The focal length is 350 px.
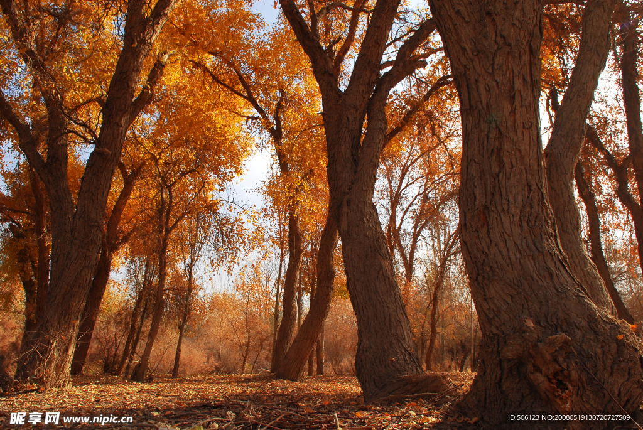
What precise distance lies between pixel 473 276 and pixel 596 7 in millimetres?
4026

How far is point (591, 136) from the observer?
306 inches

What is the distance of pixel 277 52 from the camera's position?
33.8 ft

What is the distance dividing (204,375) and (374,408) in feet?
35.6

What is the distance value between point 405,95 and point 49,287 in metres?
7.37

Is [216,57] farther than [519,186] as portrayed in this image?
Yes

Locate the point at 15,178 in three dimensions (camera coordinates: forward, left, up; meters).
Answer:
(10.73, 9.41, 1.12)

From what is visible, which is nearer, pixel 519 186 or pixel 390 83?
pixel 519 186

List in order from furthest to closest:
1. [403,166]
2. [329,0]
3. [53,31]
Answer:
[403,166] → [53,31] → [329,0]

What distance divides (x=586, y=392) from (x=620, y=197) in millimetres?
7193

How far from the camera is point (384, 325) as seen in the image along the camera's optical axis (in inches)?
150

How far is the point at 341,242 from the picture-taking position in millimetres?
4277

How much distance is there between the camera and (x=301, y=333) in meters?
7.59

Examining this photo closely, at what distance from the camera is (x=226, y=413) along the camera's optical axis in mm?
2543

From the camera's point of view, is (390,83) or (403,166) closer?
(390,83)

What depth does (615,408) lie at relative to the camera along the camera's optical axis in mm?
2059

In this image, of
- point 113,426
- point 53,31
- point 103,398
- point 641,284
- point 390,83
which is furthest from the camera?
point 641,284

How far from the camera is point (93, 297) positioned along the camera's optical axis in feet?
32.5

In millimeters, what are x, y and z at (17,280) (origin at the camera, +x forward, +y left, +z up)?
(11555, 10048, -2161)

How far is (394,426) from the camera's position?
2.39 meters

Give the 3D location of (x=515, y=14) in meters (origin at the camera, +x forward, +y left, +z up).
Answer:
(2.68, -1.49, 1.54)

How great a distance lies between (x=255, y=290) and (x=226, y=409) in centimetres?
1893

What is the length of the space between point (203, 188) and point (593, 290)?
33.0 feet
